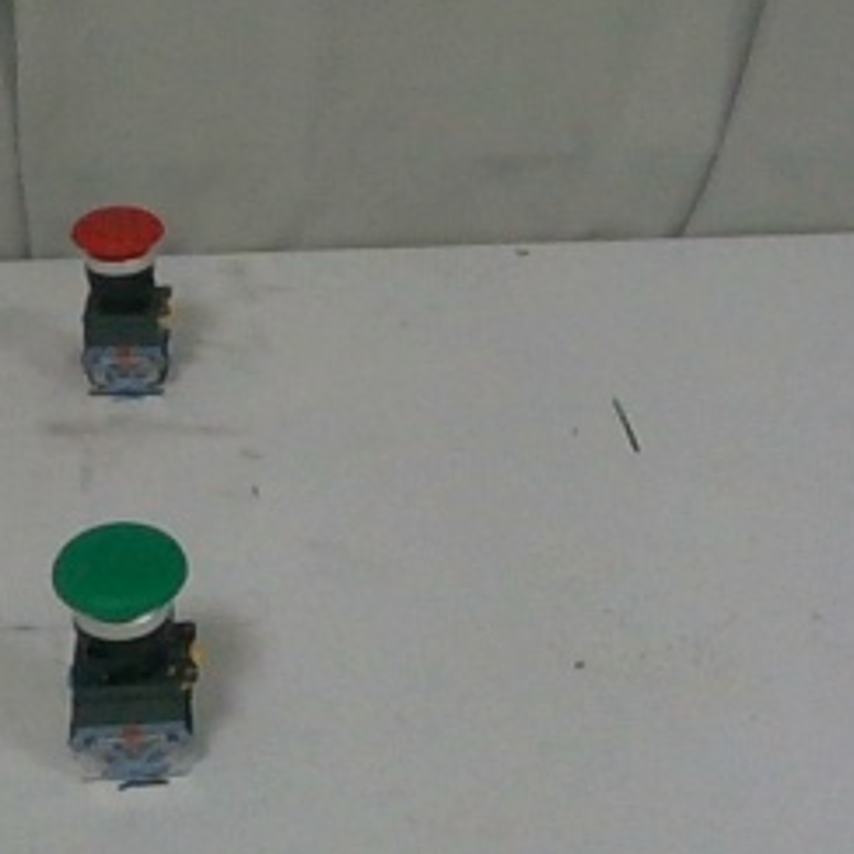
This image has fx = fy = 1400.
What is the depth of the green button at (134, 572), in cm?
38.9
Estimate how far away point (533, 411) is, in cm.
59.0
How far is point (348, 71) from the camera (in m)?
0.652
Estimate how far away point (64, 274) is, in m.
0.705
